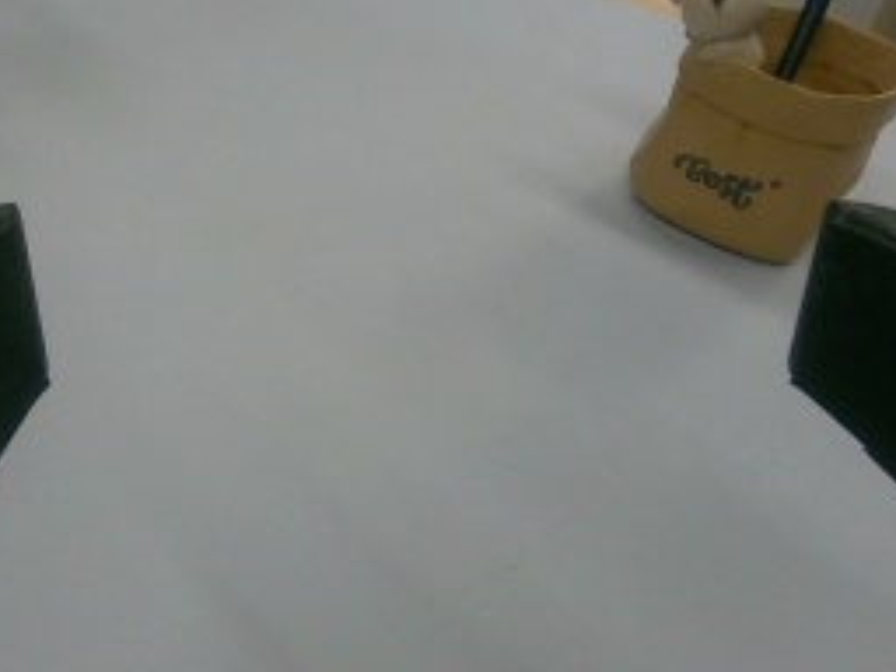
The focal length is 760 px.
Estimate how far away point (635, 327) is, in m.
0.28
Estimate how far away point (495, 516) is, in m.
0.22
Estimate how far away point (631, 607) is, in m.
0.20
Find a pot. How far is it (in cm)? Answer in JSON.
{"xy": [757, 148], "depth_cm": 27.6}
